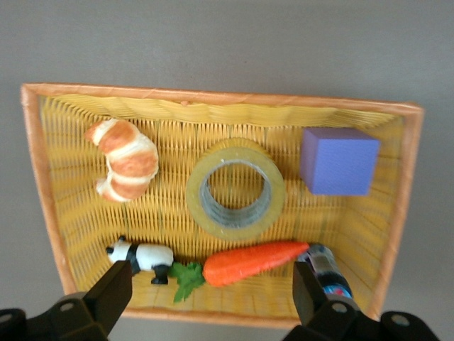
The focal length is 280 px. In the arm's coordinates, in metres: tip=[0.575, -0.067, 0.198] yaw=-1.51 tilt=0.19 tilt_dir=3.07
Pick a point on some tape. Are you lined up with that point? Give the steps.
Tape: at (236, 188)
Where the gripper would land: (225, 178)
Offset right in the image ≈ 0.014 m
Offset up in the image ≈ -0.014 m
Image right, in the arm's axes = (cos(yaw), sin(yaw)) = (cos(-1.51), sin(-1.51)) = (0.061, -0.998)
Image up, in the arm's axes = (-sin(yaw), cos(yaw)) = (0.998, 0.061)
Move = offset right * image right + offset up * image up = 0.014 * (0.061, -0.998) + (-0.014) * (0.998, 0.061) = (-0.013, -0.015) m
New position = tip + move = (0.575, -0.067) + (-0.013, -0.015) = (0.562, -0.082) m
Distance to move = sqrt((-0.013)^2 + (-0.015)^2) = 0.01985 m
Lined up (within 0.02 m)? 0.01985 < 0.02, so yes
